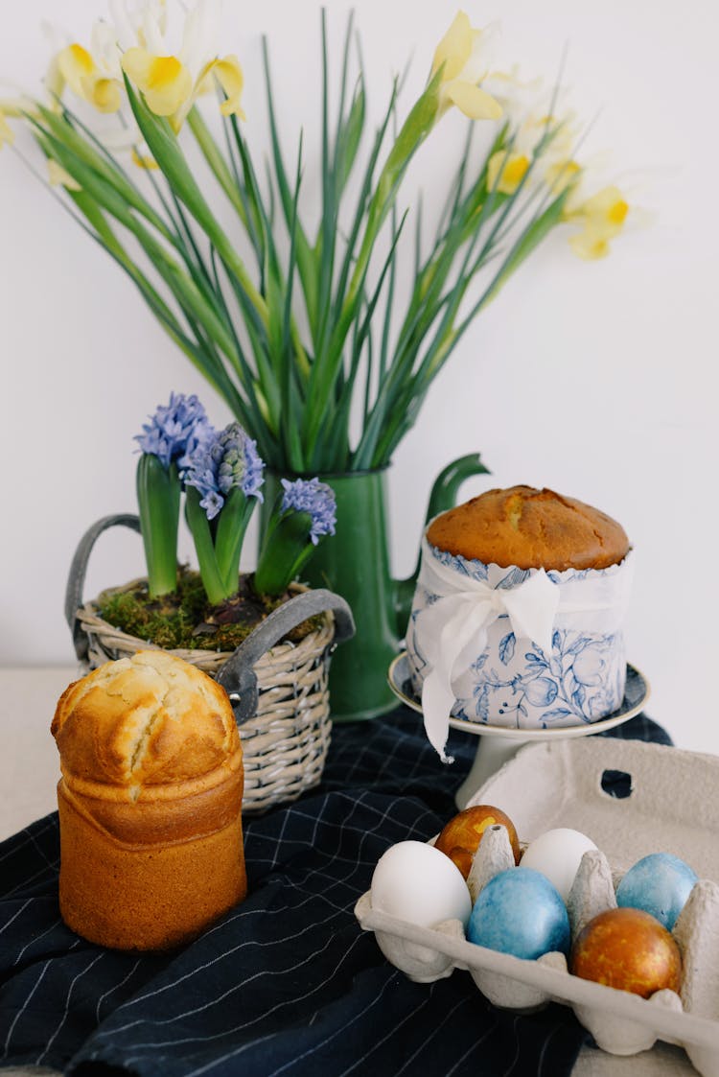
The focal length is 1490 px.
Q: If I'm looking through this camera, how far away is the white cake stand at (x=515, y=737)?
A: 38.2 in.
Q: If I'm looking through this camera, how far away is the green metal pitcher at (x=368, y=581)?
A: 45.2 in.
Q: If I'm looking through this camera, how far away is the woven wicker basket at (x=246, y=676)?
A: 36.4 in.
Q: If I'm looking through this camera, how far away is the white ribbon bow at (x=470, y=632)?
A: 37.5 in.
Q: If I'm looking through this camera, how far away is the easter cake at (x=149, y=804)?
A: 33.3 in.
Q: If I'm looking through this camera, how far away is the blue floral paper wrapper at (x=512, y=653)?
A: 37.9 in.
